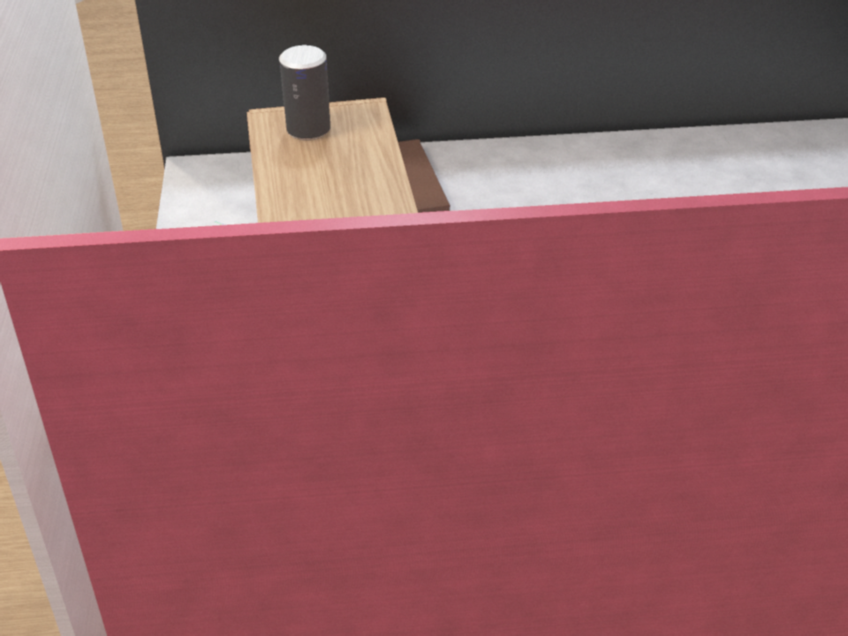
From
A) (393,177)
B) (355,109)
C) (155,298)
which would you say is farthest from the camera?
(355,109)

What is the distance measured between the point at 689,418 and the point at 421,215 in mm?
422

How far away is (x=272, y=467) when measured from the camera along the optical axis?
1.321 metres

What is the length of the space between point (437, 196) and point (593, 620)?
822mm

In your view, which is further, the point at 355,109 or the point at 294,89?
the point at 355,109

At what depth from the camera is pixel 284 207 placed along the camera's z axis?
1.568m

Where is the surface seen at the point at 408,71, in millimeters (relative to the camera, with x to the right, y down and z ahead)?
(-29, -459, 2173)

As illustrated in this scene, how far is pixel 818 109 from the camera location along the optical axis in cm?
231.0

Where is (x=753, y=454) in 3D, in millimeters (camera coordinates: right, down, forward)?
(392, 162, 1384)

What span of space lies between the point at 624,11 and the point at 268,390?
1220 millimetres

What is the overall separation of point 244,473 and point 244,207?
0.861m

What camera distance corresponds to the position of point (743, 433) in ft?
4.458

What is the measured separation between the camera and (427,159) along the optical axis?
2158 mm

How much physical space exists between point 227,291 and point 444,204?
0.930 metres

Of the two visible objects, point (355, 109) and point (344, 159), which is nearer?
point (344, 159)

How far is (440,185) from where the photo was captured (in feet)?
6.850

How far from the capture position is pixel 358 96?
2196mm

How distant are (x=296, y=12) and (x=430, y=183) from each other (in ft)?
1.268

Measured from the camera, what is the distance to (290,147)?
5.534 feet

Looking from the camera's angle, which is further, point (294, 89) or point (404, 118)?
point (404, 118)

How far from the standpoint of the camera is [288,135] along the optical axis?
67.48 inches

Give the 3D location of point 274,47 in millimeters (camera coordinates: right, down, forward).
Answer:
(-272, -492, 2117)

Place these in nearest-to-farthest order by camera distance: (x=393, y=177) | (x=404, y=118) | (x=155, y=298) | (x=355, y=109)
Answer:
(x=155, y=298)
(x=393, y=177)
(x=355, y=109)
(x=404, y=118)
